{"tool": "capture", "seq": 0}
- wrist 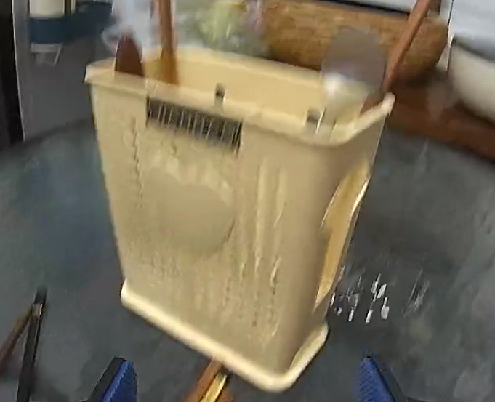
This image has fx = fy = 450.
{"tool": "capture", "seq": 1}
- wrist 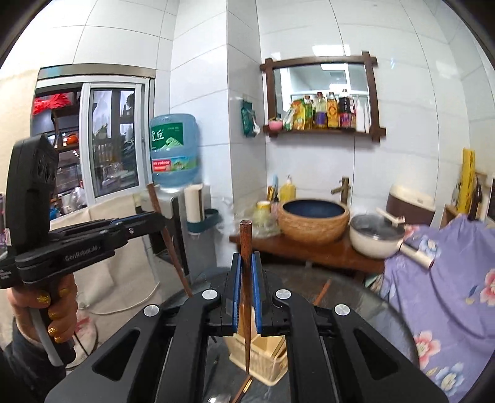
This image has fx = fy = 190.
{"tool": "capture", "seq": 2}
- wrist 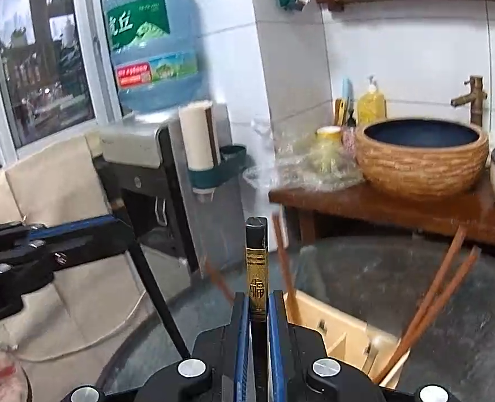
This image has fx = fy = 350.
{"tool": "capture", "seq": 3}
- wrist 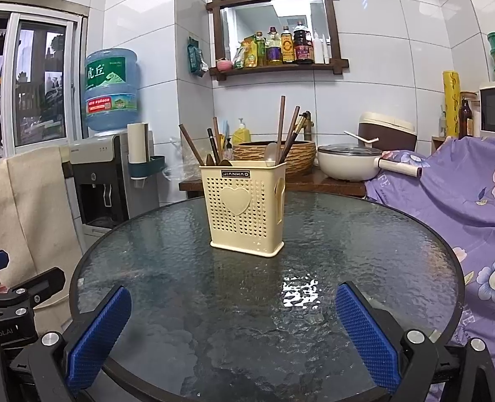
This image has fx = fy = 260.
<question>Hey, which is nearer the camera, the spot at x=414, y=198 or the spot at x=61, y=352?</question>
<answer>Pretty sure it's the spot at x=61, y=352.</answer>
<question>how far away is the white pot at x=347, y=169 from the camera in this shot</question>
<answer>93.2 centimetres or so.</answer>
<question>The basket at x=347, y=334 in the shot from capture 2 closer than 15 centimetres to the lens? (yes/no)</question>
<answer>No.</answer>
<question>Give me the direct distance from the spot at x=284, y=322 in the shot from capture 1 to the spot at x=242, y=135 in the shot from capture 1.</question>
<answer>approx 104.8 centimetres</answer>
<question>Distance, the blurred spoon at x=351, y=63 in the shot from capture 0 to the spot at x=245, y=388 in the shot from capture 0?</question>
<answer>Estimated: 18.3 centimetres.</answer>
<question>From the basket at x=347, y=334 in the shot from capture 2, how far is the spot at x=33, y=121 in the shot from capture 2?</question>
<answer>108.8 centimetres</answer>
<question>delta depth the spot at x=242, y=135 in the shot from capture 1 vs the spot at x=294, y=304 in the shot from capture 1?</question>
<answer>Close to 93.7 centimetres.</answer>
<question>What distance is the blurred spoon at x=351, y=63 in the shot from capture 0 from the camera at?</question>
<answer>20.1 centimetres, roughly.</answer>
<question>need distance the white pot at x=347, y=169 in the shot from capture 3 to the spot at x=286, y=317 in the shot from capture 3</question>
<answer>Straight line: 77.6 centimetres.</answer>
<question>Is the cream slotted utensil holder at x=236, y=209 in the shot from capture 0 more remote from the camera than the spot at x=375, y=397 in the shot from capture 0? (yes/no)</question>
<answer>Yes.</answer>
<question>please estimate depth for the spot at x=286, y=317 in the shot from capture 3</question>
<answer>Approximately 28.5 centimetres.</answer>
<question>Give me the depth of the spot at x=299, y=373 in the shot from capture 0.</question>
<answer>Approximately 24.5 centimetres.</answer>
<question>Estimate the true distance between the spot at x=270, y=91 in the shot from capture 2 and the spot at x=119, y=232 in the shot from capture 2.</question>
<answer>roughly 87.3 centimetres</answer>
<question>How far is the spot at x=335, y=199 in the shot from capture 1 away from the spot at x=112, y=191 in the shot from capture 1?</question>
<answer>Straight line: 136.3 centimetres.</answer>
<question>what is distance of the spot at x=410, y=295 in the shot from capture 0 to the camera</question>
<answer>That's 31.7 centimetres.</answer>
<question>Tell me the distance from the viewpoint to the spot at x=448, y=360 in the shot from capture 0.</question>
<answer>It's about 26.2 centimetres away.</answer>
